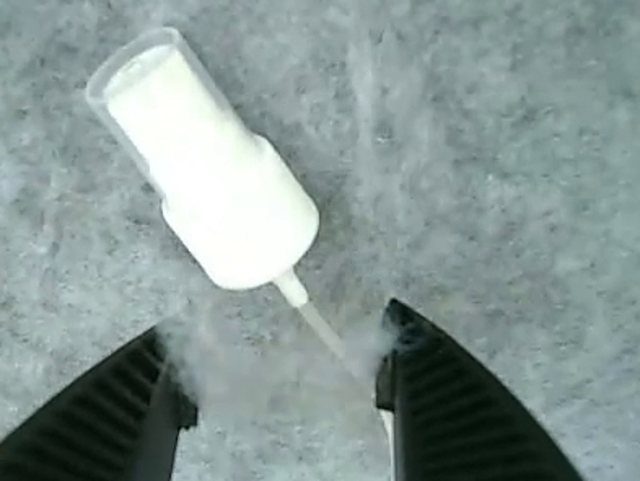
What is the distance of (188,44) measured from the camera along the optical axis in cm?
11.4

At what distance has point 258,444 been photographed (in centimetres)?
19.7

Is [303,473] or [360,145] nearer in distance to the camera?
[360,145]

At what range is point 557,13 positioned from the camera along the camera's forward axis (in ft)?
0.387

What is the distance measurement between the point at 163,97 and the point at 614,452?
16.5 cm

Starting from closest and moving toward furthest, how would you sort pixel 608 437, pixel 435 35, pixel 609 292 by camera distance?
pixel 435 35, pixel 609 292, pixel 608 437

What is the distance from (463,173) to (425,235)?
0.053 ft

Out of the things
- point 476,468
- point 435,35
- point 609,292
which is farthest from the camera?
point 609,292

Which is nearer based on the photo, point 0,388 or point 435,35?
point 435,35

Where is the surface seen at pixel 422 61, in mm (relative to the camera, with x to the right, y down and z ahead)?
(16, -29, 121)

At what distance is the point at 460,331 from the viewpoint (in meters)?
0.172

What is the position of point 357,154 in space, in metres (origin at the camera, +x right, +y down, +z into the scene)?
(0.007, -0.015, 0.133)

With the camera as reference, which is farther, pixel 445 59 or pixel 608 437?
pixel 608 437

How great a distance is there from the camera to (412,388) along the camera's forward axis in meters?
0.108

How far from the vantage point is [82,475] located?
3.60 inches

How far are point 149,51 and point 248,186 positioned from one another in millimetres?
28

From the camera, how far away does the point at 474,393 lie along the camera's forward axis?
4.15 inches

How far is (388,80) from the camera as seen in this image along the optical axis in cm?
12.3

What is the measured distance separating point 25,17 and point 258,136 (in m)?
0.042

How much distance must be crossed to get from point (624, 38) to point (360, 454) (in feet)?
0.416

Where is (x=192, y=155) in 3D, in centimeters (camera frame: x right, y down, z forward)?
(-2.1, -1.4, 12.0)

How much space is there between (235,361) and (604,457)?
111 millimetres

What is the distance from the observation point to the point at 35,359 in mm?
166
